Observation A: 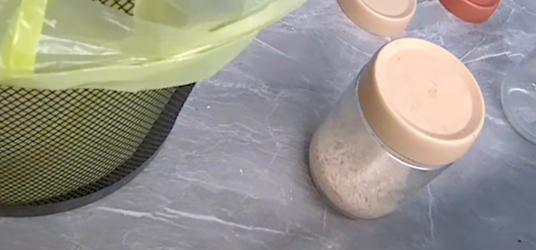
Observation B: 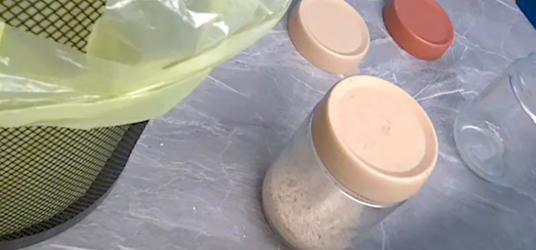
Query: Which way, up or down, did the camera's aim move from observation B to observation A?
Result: down
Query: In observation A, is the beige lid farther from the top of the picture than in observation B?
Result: no
